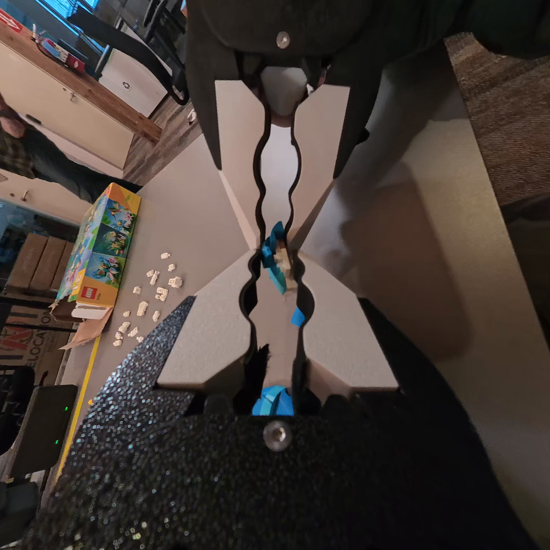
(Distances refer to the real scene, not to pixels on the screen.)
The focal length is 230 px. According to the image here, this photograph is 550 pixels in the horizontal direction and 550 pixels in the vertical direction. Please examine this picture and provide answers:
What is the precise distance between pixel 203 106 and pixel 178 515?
150mm

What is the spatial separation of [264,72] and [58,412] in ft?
1.952

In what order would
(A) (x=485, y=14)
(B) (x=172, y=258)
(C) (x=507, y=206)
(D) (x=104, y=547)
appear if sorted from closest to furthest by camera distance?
1. (D) (x=104, y=547)
2. (A) (x=485, y=14)
3. (C) (x=507, y=206)
4. (B) (x=172, y=258)

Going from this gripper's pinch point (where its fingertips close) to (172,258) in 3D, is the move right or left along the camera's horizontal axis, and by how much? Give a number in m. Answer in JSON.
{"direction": "left", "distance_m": 0.156}

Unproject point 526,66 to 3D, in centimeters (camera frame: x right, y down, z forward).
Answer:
(80.1, -66.6, 73.6)

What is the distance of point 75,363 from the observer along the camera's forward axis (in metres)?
0.496

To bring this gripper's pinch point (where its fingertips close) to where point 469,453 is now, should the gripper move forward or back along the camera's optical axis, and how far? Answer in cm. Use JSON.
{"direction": "back", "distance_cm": 10.2}

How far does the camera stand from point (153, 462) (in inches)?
1.79

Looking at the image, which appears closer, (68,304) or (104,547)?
(104,547)

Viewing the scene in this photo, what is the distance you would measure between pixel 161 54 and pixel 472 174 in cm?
248.0

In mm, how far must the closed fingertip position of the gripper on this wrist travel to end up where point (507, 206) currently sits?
247

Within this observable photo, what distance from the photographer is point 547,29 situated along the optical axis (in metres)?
0.140

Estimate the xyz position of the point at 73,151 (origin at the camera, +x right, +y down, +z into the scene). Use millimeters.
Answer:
(-2991, -1836, 3420)

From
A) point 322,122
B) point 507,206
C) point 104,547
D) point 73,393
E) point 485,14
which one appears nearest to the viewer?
point 104,547

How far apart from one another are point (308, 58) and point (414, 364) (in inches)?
5.27

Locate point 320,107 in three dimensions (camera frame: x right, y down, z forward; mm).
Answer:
(23, -83, 114)

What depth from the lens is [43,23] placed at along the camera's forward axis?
3.707 m

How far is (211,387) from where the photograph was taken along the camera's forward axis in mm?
64

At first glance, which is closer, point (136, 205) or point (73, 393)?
point (73, 393)

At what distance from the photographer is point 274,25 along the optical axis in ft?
0.326

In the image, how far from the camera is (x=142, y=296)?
0.376 metres

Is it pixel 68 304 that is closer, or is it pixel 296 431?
pixel 296 431

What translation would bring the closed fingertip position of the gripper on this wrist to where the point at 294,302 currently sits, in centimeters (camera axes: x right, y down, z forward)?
(1.6, 3.8, 3.7)

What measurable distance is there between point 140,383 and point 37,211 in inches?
169.41

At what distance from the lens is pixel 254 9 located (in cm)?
9.7

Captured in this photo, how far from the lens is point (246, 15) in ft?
0.323

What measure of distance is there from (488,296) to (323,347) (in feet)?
0.333
